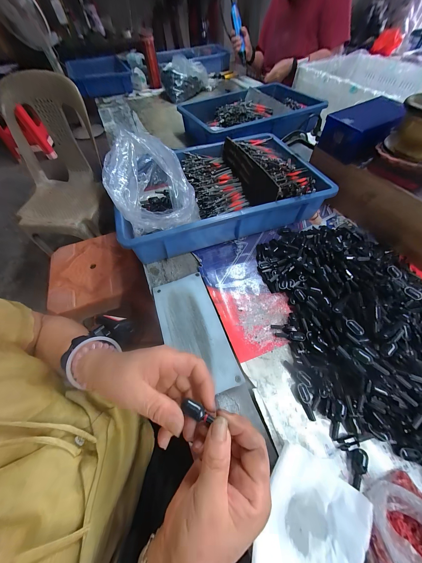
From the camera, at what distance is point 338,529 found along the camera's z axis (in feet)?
0.628

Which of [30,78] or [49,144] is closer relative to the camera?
[30,78]

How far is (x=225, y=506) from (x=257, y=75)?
62.52 inches

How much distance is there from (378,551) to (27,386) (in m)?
0.380

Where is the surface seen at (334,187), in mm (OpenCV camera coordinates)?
(248, -188, 386)

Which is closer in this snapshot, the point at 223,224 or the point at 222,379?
the point at 222,379

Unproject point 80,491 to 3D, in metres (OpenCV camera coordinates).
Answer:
(-0.131, 0.211, 0.194)

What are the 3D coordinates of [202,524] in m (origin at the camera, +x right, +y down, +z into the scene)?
(-0.006, 0.171, 0.136)

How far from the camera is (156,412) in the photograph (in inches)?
6.73

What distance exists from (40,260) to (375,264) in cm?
183.1

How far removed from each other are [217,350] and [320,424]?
6.30 inches

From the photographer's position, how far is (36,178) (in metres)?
0.944

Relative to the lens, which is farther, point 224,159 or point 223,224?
point 224,159

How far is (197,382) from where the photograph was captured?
185 millimetres

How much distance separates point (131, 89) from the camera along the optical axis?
3.542 ft

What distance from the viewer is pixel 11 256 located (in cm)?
133.3

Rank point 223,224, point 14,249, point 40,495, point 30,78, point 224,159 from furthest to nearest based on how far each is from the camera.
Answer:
point 14,249 → point 30,78 → point 224,159 → point 223,224 → point 40,495

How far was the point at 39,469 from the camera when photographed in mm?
187

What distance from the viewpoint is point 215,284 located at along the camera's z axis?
0.358m

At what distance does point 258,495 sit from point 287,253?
13.06 inches

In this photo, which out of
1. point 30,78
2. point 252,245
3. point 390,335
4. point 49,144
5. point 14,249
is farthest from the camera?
point 49,144

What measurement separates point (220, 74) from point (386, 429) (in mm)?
1593

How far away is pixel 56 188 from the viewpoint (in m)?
0.995
